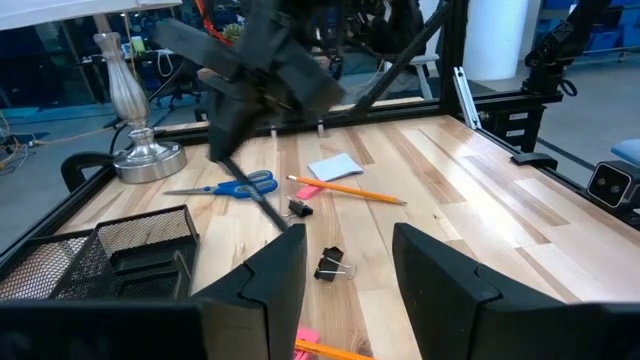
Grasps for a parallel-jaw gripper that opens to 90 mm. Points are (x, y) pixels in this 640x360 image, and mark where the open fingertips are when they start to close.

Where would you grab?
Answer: [[315, 260], [347, 282]]

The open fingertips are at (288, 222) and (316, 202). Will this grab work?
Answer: Yes

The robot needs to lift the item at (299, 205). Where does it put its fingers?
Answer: [[282, 221], [310, 199]]

